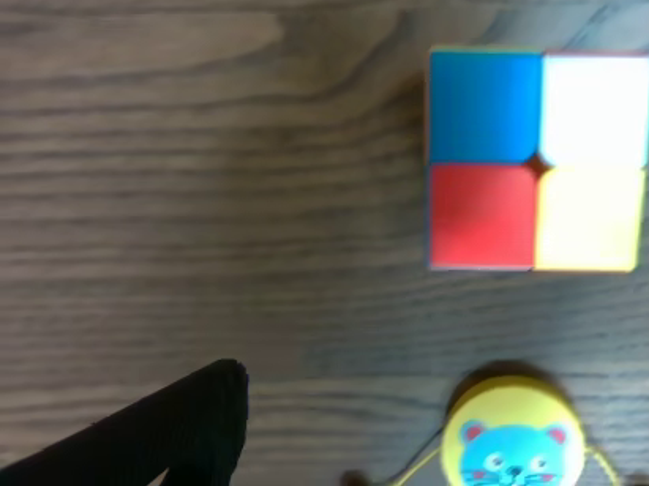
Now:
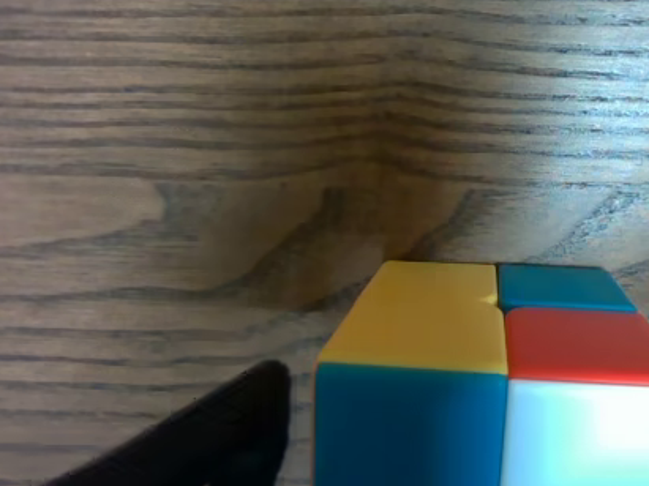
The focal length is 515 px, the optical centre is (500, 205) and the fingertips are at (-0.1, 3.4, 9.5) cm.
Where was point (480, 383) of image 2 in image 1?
[527, 59]
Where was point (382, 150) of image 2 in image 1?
out of view
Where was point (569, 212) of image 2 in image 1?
[572, 22]
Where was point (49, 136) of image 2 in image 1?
out of view
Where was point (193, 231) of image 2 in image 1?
[305, 49]
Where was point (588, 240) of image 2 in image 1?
[586, 43]
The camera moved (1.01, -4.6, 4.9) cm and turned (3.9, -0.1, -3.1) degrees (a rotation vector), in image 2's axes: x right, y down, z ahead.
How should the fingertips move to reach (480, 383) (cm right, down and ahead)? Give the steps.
Same point in image 1: (527, 59)
Lens distortion: small
With the camera's turn undone = (527, 59) rotated by (-3.9, 0.1, 3.1) degrees = (534, 98)
Parallax in y = 98 − 383 = -285 px
Pixels from centre = 98 − 205 = -107 px
Depth = (focal length × move down − pixels from centre × move ahead) ÷ parallax = (515 × (-4.6) − (-107) × 4.9) ÷ (-285) = (-2369 − (-524.3)) ÷ (-285) = -1844.7 ÷ (-285) = 6.5 cm
Right of the camera = (x − centre x) × depth ÷ focal length = (480 − 500) × 6.5 ÷ 515 = -0.3 cm
Down from the camera = (y − centre y) × depth ÷ focal length = (383 − 205) × 6.5 ÷ 515 = 2.2 cm
Offset = (right, down, depth) − fingertips = (-0.3, 2.2, 6.5) − (-0.1, 3.4, 9.5) = (-0.2, -1.2, -3.0) cm
Between the fingers? no
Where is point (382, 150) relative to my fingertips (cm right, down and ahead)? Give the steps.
Same point in image 1: out of view, so can't triangulate
Depth by eye ≈ 11.0 cm
Right of the camera = (x − centre x) × depth ÷ focal length = (382 − 500) × 11.0 ÷ 515 = -2.5 cm
Down from the camera = (y − centre y) × depth ÷ focal length = (150 − 205) × 11.0 ÷ 515 = -1.2 cm
Offset = (right, down, depth) − fingertips = (-2.5, -1.2, 11.0) − (-0.1, 3.4, 9.5) = (-2.4, -4.6, 1.5) cm
Between the fingers? no
